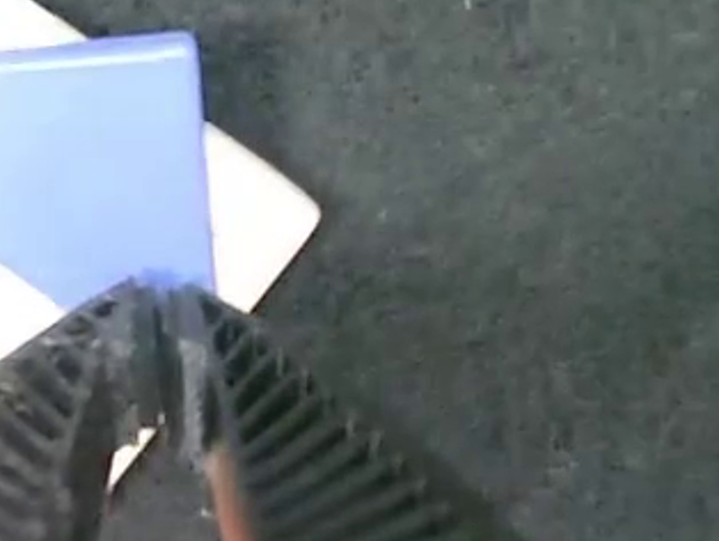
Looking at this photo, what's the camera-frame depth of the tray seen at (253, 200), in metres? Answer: 0.133 metres
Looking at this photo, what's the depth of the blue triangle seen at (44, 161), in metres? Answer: 0.123 metres
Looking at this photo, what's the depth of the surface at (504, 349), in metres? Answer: 0.148 metres
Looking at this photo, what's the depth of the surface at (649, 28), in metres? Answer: 0.133 metres
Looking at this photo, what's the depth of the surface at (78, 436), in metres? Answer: 0.104 metres
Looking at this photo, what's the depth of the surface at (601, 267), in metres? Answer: 0.145 metres
